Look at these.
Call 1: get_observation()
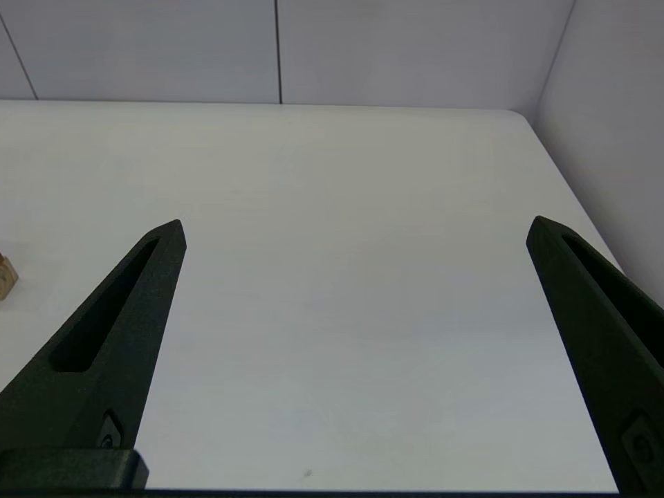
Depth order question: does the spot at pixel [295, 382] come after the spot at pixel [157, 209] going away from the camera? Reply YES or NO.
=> NO
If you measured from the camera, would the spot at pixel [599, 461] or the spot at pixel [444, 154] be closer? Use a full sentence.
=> In this photo, of the spot at pixel [599, 461] and the spot at pixel [444, 154], the one closer to the camera is the spot at pixel [599, 461].
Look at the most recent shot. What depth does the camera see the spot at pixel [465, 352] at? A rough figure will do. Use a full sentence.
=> The camera sees the spot at pixel [465, 352] at a depth of 39 centimetres.
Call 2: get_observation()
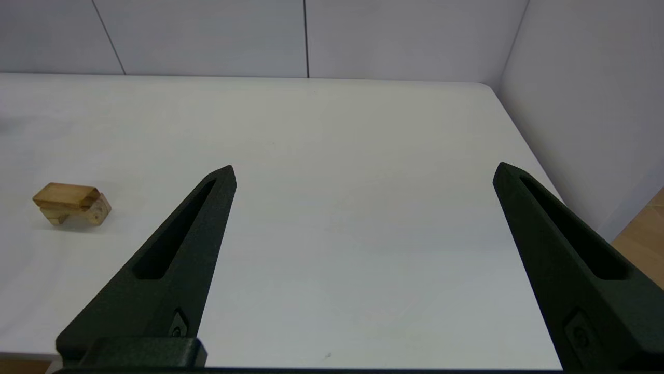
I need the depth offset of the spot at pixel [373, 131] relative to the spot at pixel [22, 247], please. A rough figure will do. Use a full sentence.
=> The range offset of the spot at pixel [373, 131] beyond the spot at pixel [22, 247] is 20 centimetres.
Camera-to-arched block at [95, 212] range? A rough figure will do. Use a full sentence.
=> The camera is separated from the arched block at [95, 212] by 42 centimetres.
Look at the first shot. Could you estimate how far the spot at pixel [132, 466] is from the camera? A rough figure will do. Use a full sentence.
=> The spot at pixel [132, 466] appears at a camera distance of 6 centimetres.
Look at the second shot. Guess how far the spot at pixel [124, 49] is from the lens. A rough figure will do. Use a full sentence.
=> From the lens, the spot at pixel [124, 49] is about 73 centimetres away.
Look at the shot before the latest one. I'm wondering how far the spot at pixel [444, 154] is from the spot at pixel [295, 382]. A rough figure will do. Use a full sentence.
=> The actual distance between the spot at pixel [295, 382] and the spot at pixel [444, 154] is close to 43 centimetres.
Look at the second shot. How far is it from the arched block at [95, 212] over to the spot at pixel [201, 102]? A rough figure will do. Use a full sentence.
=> From the arched block at [95, 212] to the spot at pixel [201, 102] it is 34 centimetres.
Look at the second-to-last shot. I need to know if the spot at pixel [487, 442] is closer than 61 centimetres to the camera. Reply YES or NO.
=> YES
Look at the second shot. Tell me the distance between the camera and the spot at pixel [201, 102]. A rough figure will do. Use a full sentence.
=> The distance between the lens and the spot at pixel [201, 102] is 68 centimetres.
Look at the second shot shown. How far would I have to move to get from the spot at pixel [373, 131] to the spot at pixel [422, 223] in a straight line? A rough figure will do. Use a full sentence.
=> The straight-line distance between the spot at pixel [373, 131] and the spot at pixel [422, 223] is 22 centimetres.
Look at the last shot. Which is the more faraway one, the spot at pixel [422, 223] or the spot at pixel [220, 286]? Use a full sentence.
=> Between the spot at pixel [422, 223] and the spot at pixel [220, 286], the object deeper in the scene is the spot at pixel [422, 223].
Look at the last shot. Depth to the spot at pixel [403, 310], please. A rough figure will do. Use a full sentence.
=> The range from the camera to the spot at pixel [403, 310] is 34 centimetres.
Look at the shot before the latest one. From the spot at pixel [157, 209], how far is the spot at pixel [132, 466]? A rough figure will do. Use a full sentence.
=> In the real scene, the spot at pixel [157, 209] and the spot at pixel [132, 466] are separated by 51 centimetres, point to point.
